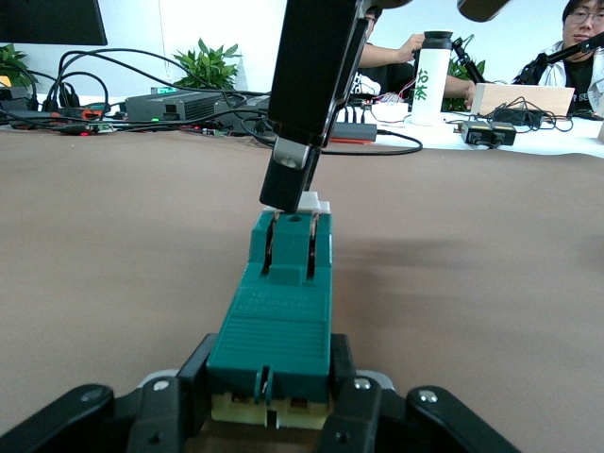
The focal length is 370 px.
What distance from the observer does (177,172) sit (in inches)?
17.34

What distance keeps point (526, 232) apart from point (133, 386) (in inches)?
12.35

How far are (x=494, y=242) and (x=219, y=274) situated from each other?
0.711 ft

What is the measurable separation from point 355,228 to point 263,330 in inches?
7.11

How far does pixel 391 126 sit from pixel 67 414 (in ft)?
2.832

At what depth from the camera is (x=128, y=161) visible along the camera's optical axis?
47.8 cm

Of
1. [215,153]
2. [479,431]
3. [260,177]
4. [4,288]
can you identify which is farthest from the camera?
[215,153]

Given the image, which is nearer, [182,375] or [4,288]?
[182,375]

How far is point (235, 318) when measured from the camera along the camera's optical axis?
0.148 metres

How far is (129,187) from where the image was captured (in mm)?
384

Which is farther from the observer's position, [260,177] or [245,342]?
[260,177]

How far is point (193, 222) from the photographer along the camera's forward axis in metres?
0.309

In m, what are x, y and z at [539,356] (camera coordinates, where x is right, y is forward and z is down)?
(0.115, 0.178, 0.062)

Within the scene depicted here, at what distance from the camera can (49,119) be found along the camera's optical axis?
2.183 feet

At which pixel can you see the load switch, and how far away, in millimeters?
[275, 326], 145 millimeters

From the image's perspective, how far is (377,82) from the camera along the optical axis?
184.0 centimetres

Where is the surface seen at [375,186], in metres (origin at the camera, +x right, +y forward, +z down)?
(0.080, 0.415, -0.050)

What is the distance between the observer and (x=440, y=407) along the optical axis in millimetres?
102
